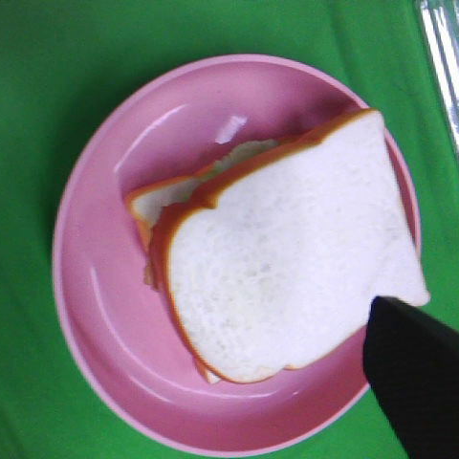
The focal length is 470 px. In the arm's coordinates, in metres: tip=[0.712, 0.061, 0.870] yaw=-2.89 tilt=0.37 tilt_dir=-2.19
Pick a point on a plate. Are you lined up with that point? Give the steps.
Plate: pixel (213, 104)
Where the gripper would land: (100, 238)
Offset right in the image: about 0.063 m
Offset up in the image: about 0.071 m
Image right, in the arm's axes = (cos(yaw), sin(yaw)) = (cos(-2.89), sin(-2.89)) = (-0.969, -0.249)
Image up, in the arm's axes = (-sin(yaw), cos(yaw)) = (0.249, -0.969)
Move = offset right * image right + offset up * image up = 0.063 * (-0.969, -0.249) + 0.071 * (0.249, -0.969) = (-0.043, -0.084) m
Goal = tip + move = (0.712, 0.061) + (-0.043, -0.084) = (0.669, -0.023) m
Length of the move = sqrt((-0.043)^2 + (-0.084)^2) = 0.094 m
Lined up (within 0.02 m)? 0.094 >= 0.02, so no
